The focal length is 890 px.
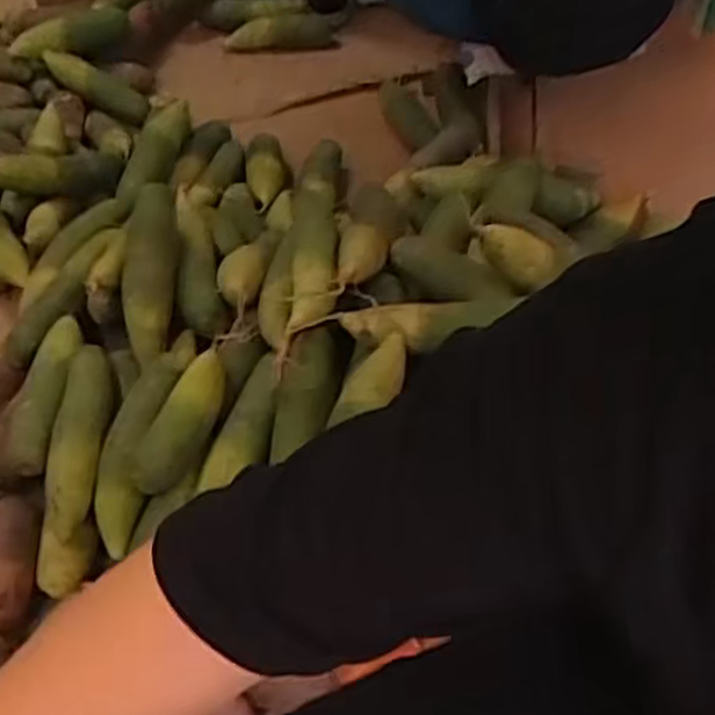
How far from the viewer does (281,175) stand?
1315 mm

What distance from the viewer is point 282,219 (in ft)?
3.892

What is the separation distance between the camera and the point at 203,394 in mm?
893

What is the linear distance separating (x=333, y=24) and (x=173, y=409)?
1.020 m

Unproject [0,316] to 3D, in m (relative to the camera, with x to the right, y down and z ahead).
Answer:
(-0.478, -0.055, 1.176)

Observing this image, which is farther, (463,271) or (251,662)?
(463,271)

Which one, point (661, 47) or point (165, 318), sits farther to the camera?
point (661, 47)

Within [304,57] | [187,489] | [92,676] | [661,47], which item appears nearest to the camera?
[92,676]

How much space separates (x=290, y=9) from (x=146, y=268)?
33.18 inches

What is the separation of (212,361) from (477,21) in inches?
22.05

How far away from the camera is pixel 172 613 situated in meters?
0.347

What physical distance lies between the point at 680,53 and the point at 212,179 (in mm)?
821

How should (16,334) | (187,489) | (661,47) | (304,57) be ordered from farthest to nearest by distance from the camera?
(304,57) → (661,47) → (16,334) → (187,489)

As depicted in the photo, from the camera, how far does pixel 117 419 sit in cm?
90.4

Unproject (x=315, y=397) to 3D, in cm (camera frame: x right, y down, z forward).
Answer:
(-4.3, 4.0, 89.5)

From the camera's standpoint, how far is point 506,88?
127.9cm

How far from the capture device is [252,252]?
1.027 m

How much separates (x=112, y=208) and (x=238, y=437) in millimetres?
425

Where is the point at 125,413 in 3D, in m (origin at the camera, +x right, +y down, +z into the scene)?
(-0.238, 0.058, 0.909)

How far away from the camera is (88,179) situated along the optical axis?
121.9 cm

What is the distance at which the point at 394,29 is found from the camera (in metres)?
1.586

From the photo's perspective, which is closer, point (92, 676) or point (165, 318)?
point (92, 676)

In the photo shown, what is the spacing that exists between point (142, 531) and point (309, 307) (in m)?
0.279
